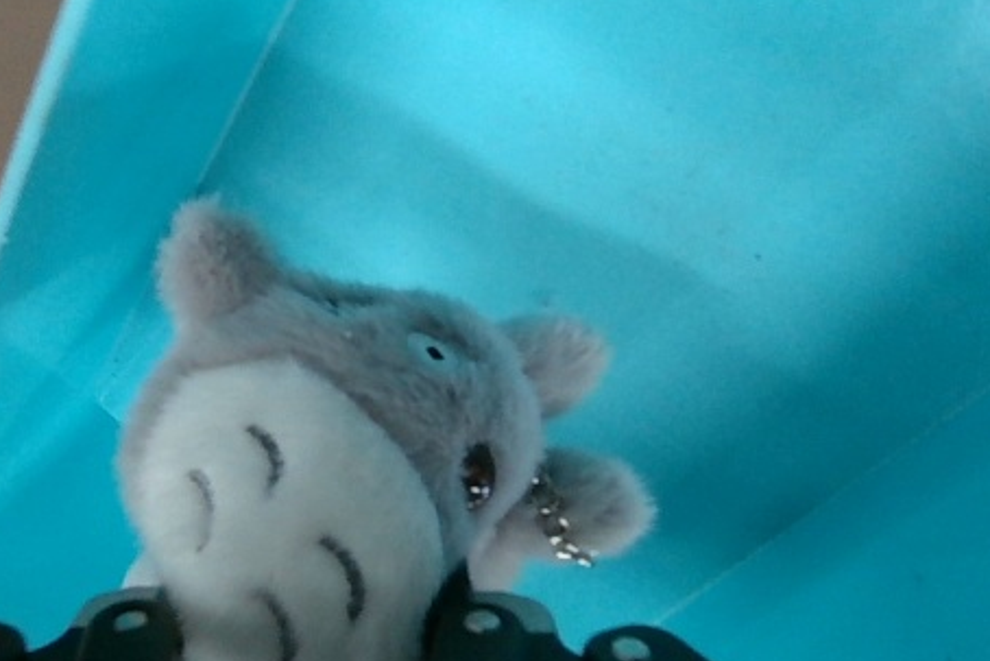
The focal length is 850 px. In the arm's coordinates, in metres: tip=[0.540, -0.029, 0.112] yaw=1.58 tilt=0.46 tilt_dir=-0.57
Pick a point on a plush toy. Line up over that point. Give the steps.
Plush toy: pixel (332, 454)
Spot straight below the gripper: (440, 302)
Error right in the picture ≈ 0.009 m, after correcting for the viewing angle (in raw pixels, the point is left of the landing spot)
Error up in the picture ≈ 0.051 m, after correcting for the viewing angle (in raw pixels, the point is below the landing spot)
Picture right, in the arm's axes = (cos(yaw), sin(yaw)) = (cos(1.58), sin(1.58)) = (-0.009, 1.000)
Picture up, in the arm's axes = (-sin(yaw), cos(yaw)) = (-1.000, -0.009)
Move = error right * picture right + error up * picture up = 0.009 * (-0.009, 1.000) + 0.051 * (-1.000, -0.009) = (-0.051, 0.009) m
Target = tip + move = (0.540, -0.029) + (-0.051, 0.009) = (0.489, -0.020) m
Length of the move = sqrt((-0.051)^2 + 0.009^2) = 0.052 m
Lined up before moving (within 0.02 m)? 0.052 >= 0.02, so no
